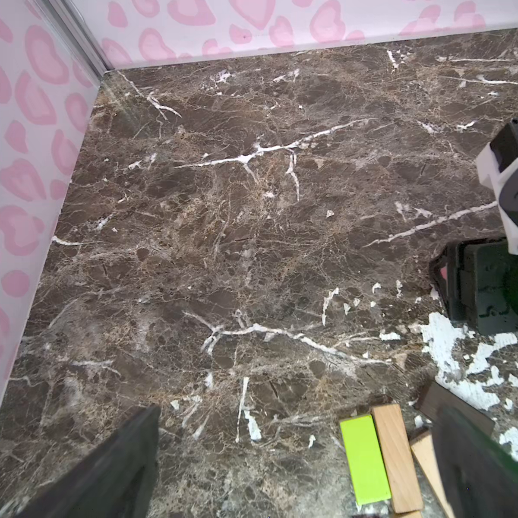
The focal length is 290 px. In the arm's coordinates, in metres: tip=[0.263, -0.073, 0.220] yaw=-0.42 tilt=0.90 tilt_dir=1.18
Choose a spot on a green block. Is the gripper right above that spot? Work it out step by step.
Green block: at (369, 479)
Going straight down, the gripper lands at: (303, 407)
Gap right in the image ≈ 0.057 m
Gap up in the image ≈ -0.052 m
Image right, in the arm's axes = (cos(yaw), sin(yaw)) = (cos(-0.42), sin(-0.42)) = (0.913, -0.408)
Image up, in the arm's axes = (-sin(yaw), cos(yaw)) = (0.408, 0.913)
Move = gap right × image right + gap up × image up = 0.057 × (0.913, -0.408) + (-0.052) × (0.408, 0.913) = (0.031, -0.071) m
Goal = tip + move = (0.263, -0.073) + (0.031, -0.071) = (0.294, -0.144) m
Distance to move = √(0.031² + (-0.071)²) = 0.077 m
Lined up (within 0.02 m)? 0.077 ≥ 0.02, so no
